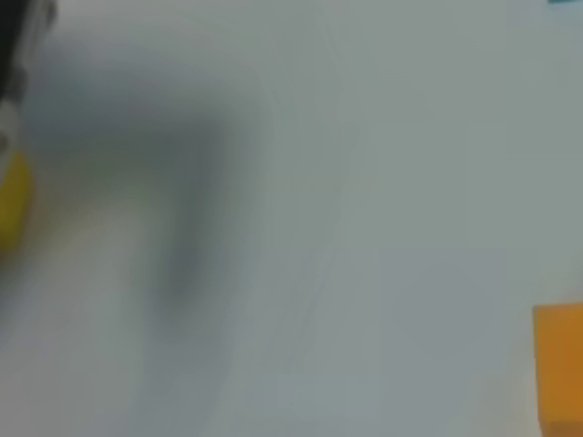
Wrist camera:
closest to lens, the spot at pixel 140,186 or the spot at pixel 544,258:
the spot at pixel 544,258
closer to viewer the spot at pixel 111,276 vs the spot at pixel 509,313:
the spot at pixel 509,313
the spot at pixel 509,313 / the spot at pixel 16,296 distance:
0.20 m
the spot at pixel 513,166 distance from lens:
0.45 m
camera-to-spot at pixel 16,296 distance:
0.48 m
